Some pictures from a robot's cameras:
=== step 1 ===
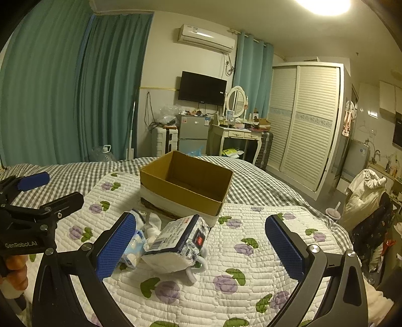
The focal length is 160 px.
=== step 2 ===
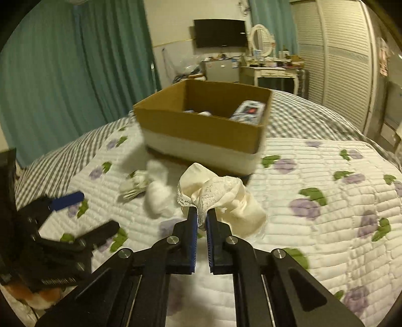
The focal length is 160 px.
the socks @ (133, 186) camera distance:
0.23 metres
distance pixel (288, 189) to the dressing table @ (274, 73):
1.99 metres
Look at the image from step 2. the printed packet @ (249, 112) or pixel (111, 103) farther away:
Pixel (111, 103)
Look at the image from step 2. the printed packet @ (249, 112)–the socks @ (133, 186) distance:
0.23 metres
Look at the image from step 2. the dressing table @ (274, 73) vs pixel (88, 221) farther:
The dressing table @ (274, 73)
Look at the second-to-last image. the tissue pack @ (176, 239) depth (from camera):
0.22 metres
